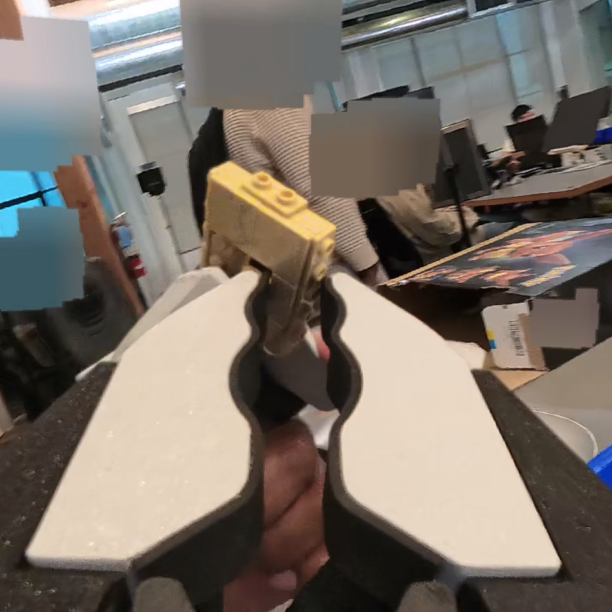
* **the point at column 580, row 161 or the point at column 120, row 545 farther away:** The point at column 580, row 161
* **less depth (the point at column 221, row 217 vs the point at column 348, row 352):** The point at column 348, row 352
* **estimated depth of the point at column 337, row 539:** 3 inches
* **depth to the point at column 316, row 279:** 5 inches
